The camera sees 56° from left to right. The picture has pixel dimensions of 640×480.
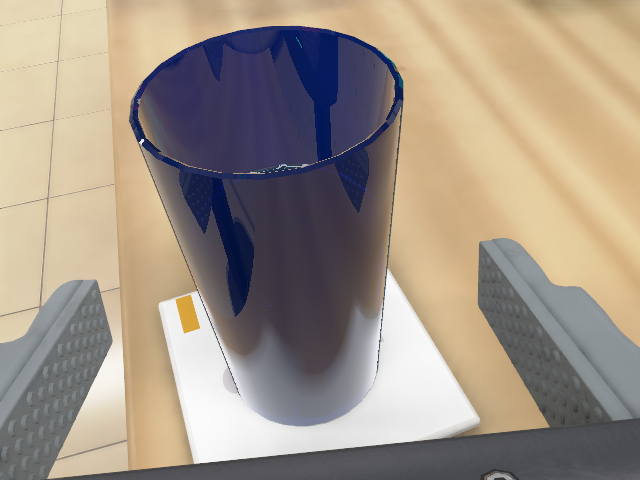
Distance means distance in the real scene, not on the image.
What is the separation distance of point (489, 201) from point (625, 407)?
20.9 centimetres

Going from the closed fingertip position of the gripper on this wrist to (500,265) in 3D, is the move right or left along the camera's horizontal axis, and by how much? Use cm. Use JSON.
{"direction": "right", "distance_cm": 5.1}

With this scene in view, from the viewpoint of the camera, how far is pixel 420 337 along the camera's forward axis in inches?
9.38

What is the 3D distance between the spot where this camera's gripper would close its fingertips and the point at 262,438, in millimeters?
76

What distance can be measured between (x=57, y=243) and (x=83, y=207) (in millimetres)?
139

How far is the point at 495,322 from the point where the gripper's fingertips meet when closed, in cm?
5.3

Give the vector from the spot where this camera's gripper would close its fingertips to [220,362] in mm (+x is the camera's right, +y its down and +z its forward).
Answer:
(-32, 34, 73)

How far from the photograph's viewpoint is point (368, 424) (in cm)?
21.4

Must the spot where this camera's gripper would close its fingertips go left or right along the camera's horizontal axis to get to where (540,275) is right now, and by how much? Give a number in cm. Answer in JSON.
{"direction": "right", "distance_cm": 5.9}

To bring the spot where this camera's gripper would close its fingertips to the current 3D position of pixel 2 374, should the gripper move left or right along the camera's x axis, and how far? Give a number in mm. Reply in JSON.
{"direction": "left", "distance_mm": 55}

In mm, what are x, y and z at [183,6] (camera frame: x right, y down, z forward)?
(-108, -184, 473)

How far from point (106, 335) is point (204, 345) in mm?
85

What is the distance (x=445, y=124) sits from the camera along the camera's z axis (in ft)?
1.129

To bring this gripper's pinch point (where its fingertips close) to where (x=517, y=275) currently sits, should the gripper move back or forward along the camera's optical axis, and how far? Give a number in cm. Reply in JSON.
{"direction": "back", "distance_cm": 2.3}

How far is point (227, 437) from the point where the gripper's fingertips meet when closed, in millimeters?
80

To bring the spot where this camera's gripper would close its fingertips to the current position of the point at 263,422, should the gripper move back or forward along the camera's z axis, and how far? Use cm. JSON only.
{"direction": "forward", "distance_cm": 5.4}

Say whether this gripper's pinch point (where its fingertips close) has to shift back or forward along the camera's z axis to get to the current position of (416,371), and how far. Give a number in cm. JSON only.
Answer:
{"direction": "forward", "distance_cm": 6.5}

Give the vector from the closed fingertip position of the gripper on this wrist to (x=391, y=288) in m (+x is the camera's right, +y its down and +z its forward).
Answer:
(0.038, 0.007, 0.093)

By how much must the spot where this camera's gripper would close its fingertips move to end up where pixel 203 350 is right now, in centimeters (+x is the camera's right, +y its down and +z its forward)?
(-3.9, 3.0, 7.7)

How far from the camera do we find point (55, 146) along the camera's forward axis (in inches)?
73.29
